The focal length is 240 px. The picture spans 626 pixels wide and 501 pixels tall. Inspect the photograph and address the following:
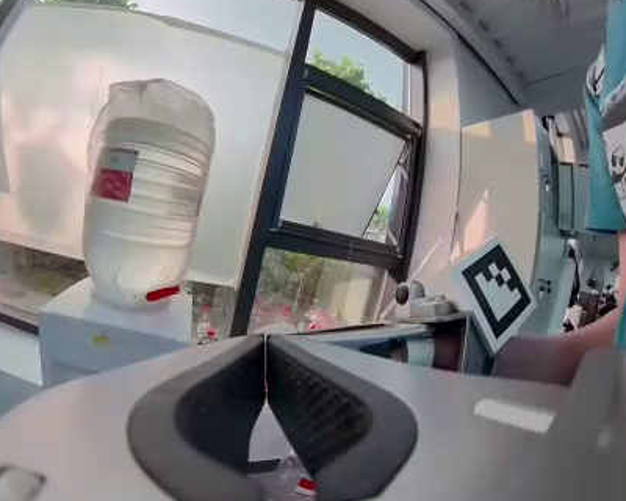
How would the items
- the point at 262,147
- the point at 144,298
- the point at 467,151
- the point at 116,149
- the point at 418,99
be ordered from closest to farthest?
1. the point at 116,149
2. the point at 144,298
3. the point at 262,147
4. the point at 467,151
5. the point at 418,99

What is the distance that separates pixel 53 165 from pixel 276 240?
103.5 cm

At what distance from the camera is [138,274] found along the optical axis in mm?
356

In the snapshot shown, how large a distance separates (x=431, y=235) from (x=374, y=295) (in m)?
0.520

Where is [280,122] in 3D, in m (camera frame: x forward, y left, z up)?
(0.929, 0.125, 0.556)

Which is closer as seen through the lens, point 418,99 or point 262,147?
point 262,147

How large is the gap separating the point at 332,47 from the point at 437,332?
1.560 meters

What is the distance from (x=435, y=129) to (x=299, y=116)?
0.895m

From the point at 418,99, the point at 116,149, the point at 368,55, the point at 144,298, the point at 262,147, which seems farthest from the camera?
the point at 418,99

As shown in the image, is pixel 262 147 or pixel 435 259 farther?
pixel 435 259

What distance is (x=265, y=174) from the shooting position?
0.928 meters

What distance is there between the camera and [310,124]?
1074mm

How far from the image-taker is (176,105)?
34.3cm

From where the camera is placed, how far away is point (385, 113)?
1219mm

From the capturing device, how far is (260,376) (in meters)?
0.103

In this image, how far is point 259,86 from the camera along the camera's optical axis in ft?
3.037

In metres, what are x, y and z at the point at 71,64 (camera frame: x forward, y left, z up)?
(0.491, 1.020, 0.806)

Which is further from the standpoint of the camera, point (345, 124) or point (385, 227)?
point (385, 227)

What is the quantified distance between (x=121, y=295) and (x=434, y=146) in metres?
1.630

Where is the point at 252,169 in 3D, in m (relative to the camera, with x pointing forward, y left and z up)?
(0.976, 0.260, 0.358)

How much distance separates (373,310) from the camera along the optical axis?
1564 mm

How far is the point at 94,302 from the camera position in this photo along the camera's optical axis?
13.56 inches

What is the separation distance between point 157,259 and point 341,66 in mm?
1432
